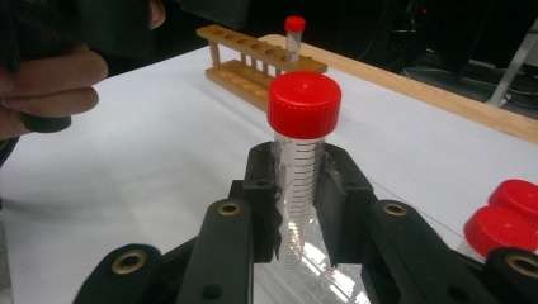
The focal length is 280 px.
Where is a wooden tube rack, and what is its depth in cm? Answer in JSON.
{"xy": [244, 75], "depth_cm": 46.4}
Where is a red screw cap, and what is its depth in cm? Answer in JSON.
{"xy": [514, 195], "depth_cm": 11.5}
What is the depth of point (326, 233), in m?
0.085
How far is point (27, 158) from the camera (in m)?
0.345
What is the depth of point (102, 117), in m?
0.410
